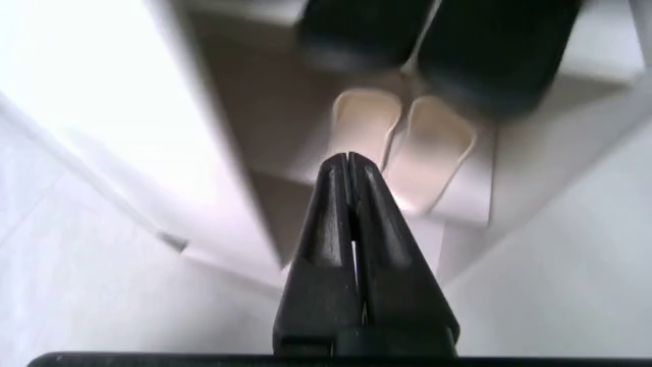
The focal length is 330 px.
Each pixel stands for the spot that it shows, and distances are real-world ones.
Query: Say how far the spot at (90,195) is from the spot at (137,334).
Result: 15.3 inches.
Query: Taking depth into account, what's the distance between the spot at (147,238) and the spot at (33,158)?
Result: 17.8 inches.
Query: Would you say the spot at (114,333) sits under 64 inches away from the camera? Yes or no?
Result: Yes.
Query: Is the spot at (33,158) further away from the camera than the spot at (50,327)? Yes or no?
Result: Yes.
